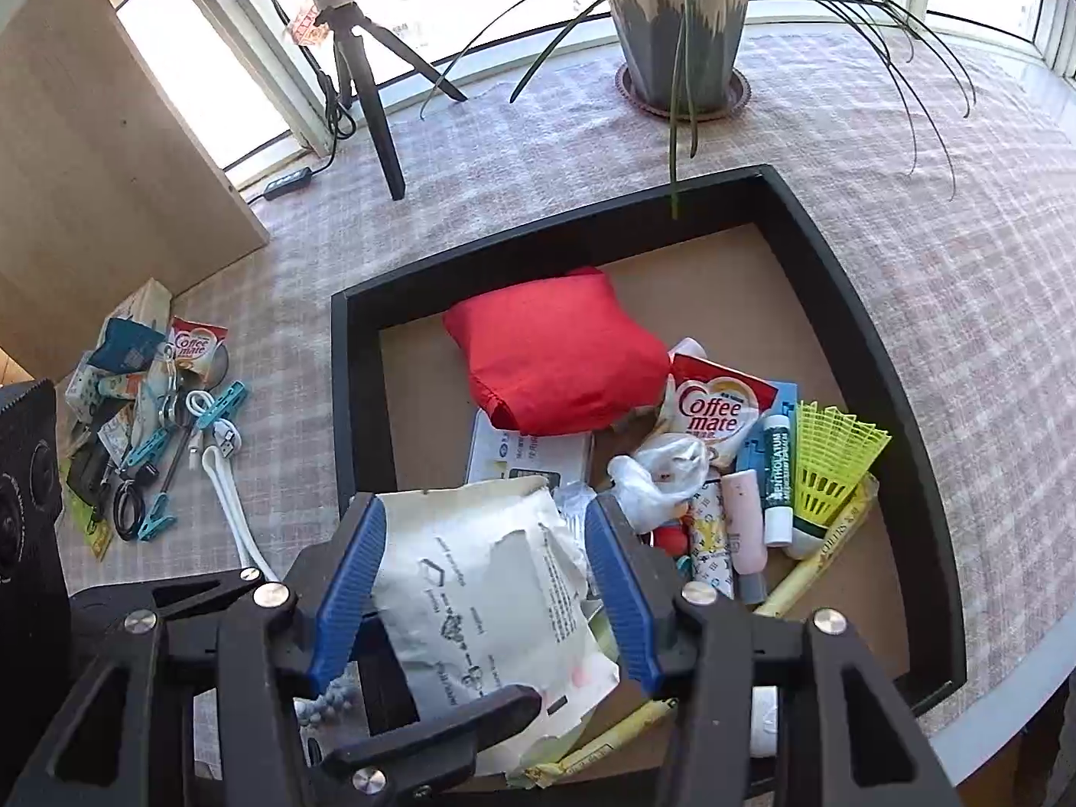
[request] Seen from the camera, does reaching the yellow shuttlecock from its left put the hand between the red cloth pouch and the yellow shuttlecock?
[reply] Yes.
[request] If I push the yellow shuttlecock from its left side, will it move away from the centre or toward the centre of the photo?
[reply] Away from the centre.
